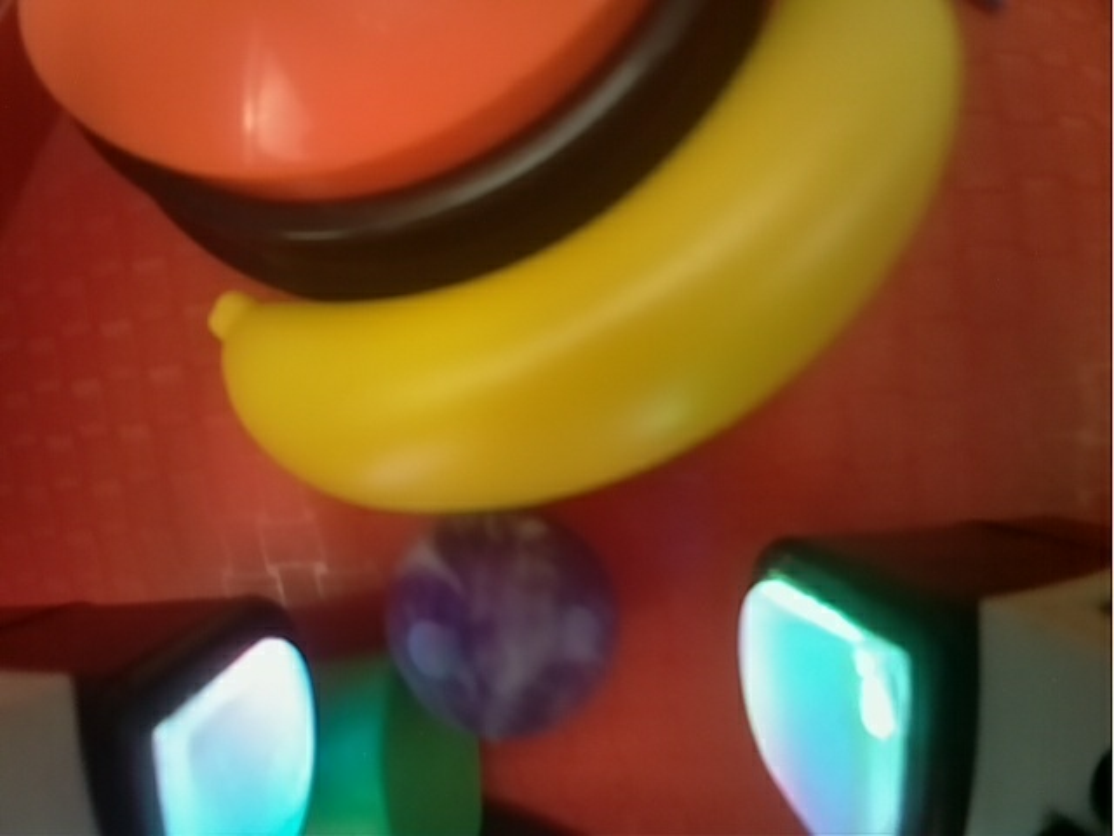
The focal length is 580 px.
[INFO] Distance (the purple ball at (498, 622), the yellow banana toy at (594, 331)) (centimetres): 3.0
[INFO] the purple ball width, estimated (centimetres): 2.5
